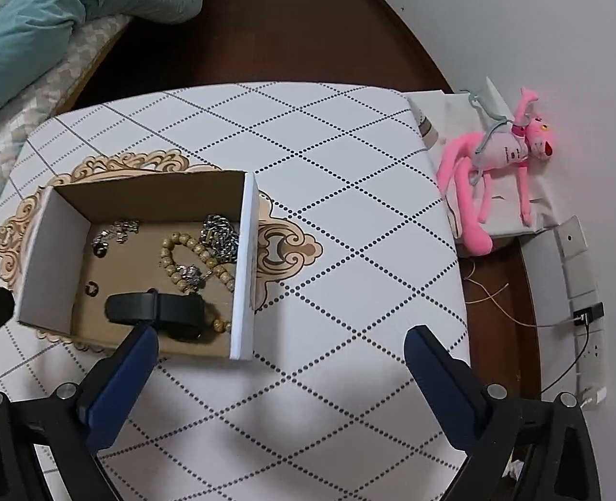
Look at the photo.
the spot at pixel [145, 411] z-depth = 184 mm
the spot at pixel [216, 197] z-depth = 210 mm
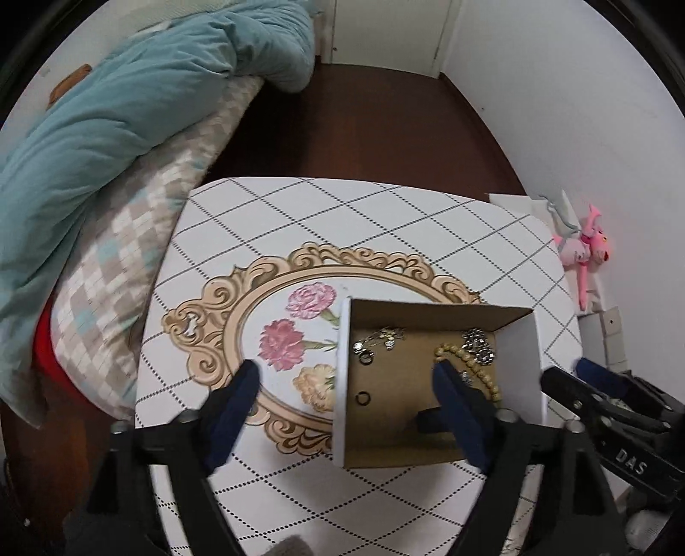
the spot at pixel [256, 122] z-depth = 1023 mm
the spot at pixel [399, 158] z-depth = 990 mm
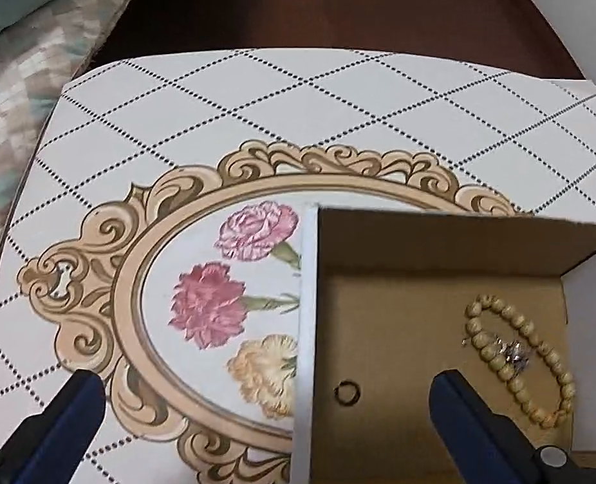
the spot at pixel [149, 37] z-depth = 955 mm
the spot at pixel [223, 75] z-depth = 283 mm
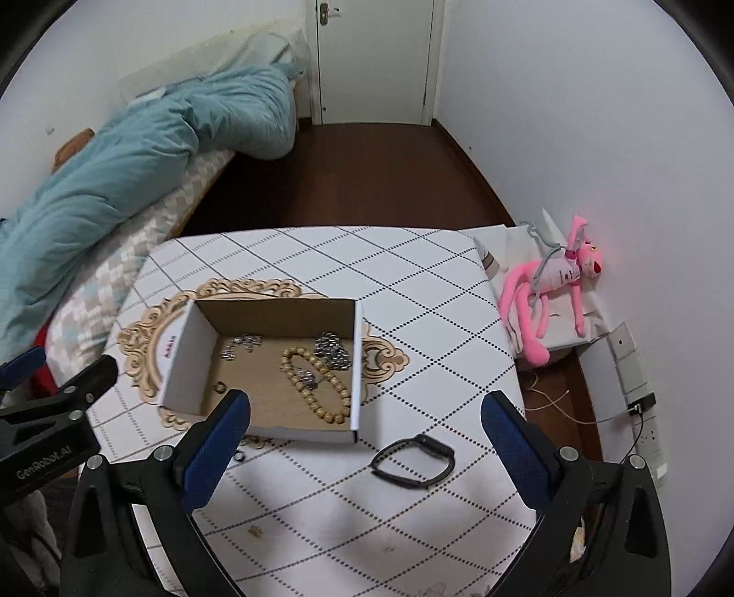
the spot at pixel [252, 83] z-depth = 881 mm
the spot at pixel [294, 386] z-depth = 277 mm
